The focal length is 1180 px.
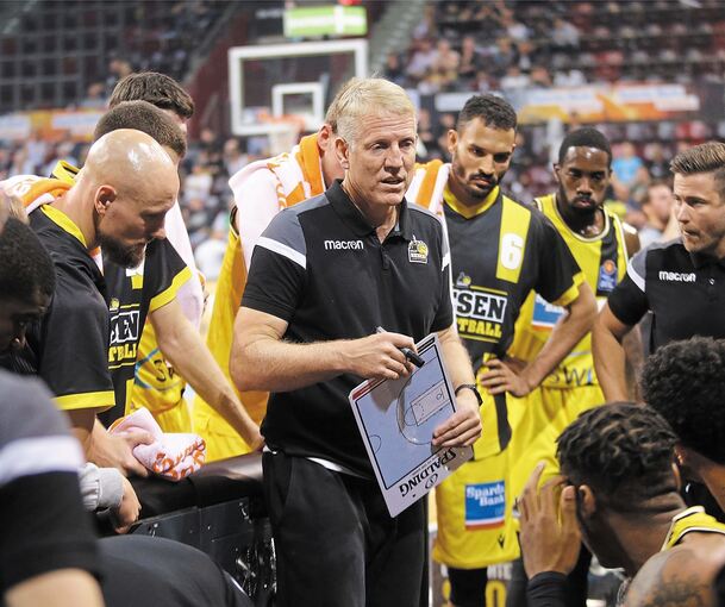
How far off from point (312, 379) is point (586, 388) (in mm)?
3484

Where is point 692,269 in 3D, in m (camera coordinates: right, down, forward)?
(1.30, -0.13, 4.65)

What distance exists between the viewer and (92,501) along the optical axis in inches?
108

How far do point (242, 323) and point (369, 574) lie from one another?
84 cm

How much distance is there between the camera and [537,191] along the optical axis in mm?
18484

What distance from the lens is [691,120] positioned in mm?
18219

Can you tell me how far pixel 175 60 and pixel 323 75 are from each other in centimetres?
333

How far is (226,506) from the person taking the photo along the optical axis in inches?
133

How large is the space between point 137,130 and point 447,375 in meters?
1.26

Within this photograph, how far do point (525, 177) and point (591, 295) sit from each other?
1308cm

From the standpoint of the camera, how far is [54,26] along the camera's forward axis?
23.3 m

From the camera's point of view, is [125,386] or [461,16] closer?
[125,386]

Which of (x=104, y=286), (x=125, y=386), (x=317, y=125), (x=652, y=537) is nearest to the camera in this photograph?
(x=652, y=537)

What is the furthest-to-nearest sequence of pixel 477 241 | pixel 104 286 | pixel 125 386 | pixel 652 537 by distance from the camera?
pixel 477 241, pixel 125 386, pixel 104 286, pixel 652 537

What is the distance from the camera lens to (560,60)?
2033 cm

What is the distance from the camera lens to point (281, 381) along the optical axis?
126 inches

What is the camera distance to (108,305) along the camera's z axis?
12.1 feet

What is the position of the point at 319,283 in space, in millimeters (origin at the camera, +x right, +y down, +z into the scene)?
(-120, -55, 3316)

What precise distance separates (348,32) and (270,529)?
743 inches

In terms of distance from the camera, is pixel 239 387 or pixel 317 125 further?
pixel 317 125

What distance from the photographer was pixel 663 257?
4746mm

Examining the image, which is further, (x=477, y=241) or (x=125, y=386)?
(x=477, y=241)

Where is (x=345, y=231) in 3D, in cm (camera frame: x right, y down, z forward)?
(-5, -21, 339)
